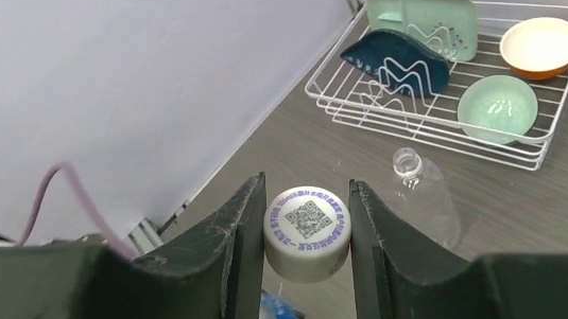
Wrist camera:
Looking at the image, are the gripper's fingertips to the left or to the right of the bottle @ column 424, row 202?
left
I need the white cap @ column 308, row 224 at the bottle. Do I move it left or right in the picture?
right
If the robot picked up the bottle and set it down at the white cap @ column 308, row 224, would the object move farther from the camera or closer to the camera?
closer
